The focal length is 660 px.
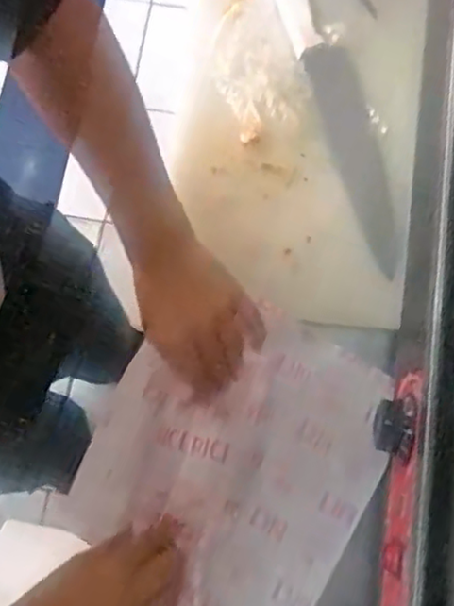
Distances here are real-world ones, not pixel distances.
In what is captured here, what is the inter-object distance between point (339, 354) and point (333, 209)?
0.470 feet

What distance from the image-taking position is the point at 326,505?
604 mm

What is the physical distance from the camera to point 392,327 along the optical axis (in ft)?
2.06

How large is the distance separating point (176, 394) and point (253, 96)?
1.001ft

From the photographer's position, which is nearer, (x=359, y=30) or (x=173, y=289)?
(x=173, y=289)

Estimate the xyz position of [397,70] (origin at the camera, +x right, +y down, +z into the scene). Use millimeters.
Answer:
(179, -244, 672)

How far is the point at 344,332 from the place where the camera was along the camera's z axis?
24.76 inches

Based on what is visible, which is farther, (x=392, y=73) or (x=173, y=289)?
(x=392, y=73)

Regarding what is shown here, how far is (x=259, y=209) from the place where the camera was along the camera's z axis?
2.106 feet

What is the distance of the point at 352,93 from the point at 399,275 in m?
0.20

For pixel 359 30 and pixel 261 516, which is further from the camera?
pixel 359 30

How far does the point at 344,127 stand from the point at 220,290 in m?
0.23

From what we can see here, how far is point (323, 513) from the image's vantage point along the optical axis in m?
0.60

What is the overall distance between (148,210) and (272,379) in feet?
0.65

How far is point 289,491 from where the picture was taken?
603 millimetres

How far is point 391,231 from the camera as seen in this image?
25.30 inches

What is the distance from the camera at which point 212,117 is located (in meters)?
0.66

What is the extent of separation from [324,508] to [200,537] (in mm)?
114

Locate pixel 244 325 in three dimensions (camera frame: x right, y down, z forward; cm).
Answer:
(1.5, 1.9, 56.7)

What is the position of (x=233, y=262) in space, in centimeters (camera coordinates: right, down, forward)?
(0.6, -3.9, 62.7)

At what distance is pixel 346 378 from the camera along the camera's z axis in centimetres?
62.8
